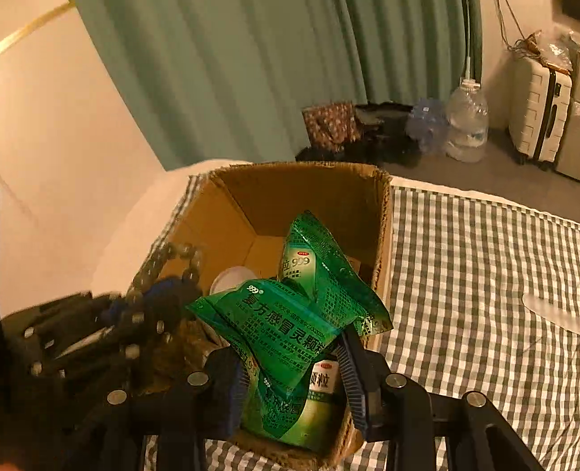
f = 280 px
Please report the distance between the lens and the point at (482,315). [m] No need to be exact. Looks like 0.26 meters.
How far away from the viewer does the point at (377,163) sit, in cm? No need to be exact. Around 136 centimeters.
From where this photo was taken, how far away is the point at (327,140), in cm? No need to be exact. The camera is 147 centimeters from the point at (327,140).
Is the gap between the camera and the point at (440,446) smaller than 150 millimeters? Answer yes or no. no
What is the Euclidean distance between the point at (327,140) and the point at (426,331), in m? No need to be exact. That's roughly 1.35 meters.
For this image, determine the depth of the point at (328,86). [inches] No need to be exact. 60 inches or so.
